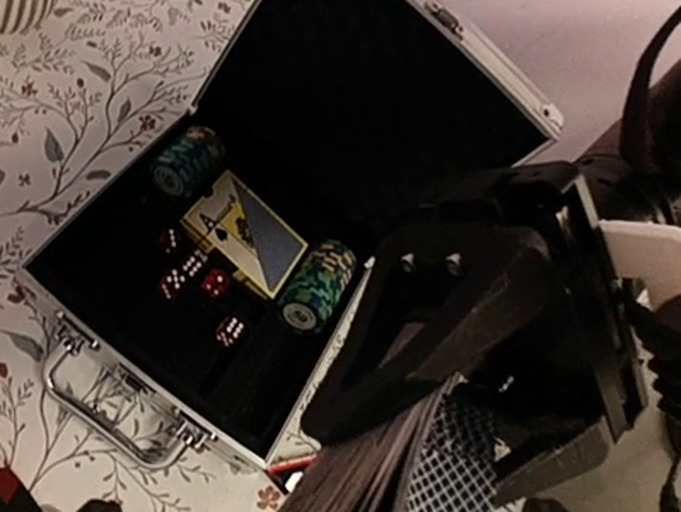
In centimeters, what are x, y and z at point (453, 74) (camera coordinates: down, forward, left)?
(-11.2, 34.3, -7.0)

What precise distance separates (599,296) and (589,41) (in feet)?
1.806

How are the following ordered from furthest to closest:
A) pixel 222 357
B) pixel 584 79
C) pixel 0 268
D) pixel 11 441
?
pixel 584 79
pixel 222 357
pixel 0 268
pixel 11 441

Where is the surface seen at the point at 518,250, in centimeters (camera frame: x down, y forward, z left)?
(-0.1, 14.7, -4.6)

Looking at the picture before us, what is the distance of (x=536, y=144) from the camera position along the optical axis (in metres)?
0.350

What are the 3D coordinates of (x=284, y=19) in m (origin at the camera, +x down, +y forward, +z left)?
(-0.159, 0.369, 0.037)

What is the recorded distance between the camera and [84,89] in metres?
0.442

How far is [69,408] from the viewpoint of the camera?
32.5 centimetres

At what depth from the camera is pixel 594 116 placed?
65.6 cm

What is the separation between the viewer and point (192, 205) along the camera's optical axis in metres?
0.429

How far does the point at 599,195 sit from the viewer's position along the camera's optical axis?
195 mm

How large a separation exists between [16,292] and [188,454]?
157mm

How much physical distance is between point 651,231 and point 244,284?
0.323 meters

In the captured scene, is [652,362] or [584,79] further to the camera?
[584,79]

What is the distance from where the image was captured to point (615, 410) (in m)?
0.171

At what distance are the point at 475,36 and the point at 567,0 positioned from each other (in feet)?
1.131

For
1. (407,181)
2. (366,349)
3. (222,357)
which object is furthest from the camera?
(407,181)

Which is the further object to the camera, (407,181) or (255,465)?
(407,181)

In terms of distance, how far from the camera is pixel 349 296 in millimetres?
464

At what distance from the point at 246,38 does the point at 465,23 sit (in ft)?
0.510

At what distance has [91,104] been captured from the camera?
17.30 inches

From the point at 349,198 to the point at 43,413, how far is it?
28.3 centimetres
